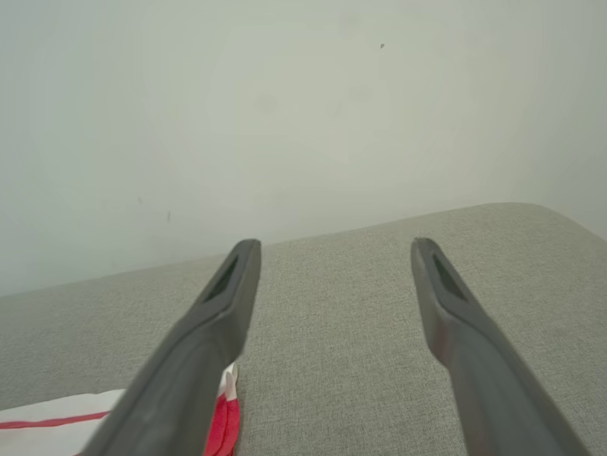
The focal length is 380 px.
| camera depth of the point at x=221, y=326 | 8.5 centimetres |
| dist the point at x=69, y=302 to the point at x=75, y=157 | 24.8 centimetres |
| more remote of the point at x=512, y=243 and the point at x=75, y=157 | the point at x=75, y=157 |
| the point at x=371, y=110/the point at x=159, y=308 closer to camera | the point at x=159, y=308 |
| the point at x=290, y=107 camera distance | 55.3 centimetres |
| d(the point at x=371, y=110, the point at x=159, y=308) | 38.5 centimetres |
